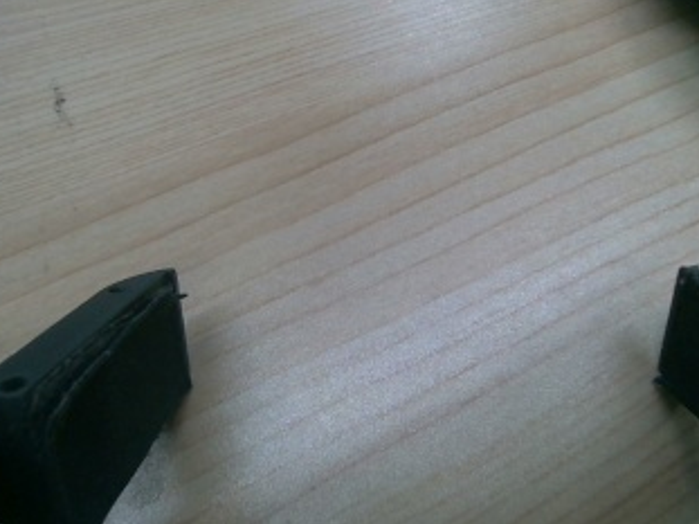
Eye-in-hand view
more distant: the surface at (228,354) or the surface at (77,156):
the surface at (77,156)
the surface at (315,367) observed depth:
9.8 centimetres
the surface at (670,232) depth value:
10.7 centimetres
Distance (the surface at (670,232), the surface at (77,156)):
14.4 centimetres
